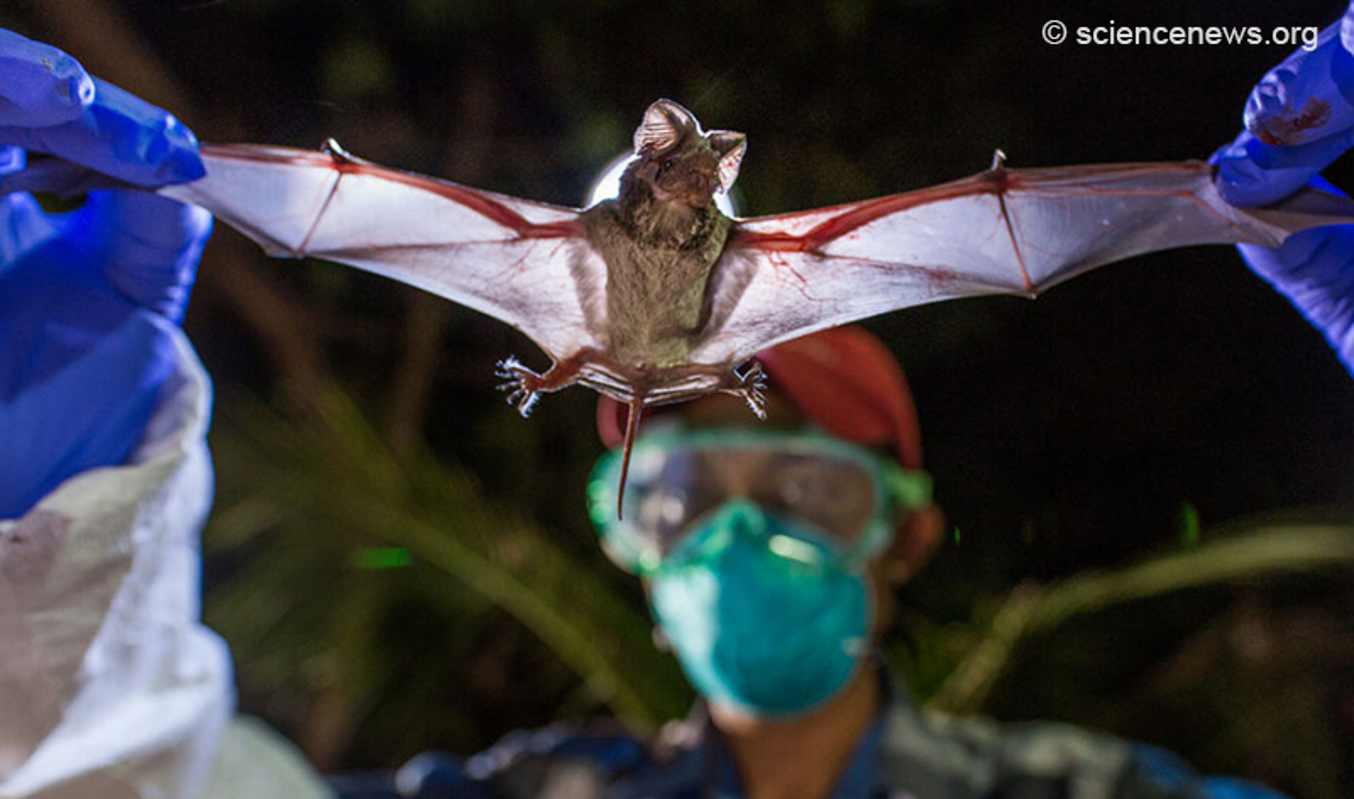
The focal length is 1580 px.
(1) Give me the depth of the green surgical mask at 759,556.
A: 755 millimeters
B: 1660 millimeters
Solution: A
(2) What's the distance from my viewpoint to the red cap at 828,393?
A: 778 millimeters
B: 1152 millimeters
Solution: A
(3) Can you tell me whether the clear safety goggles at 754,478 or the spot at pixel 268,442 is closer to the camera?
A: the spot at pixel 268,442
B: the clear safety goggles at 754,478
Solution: B
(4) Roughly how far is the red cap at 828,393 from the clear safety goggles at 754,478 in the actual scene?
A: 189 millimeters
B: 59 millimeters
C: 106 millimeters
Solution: B
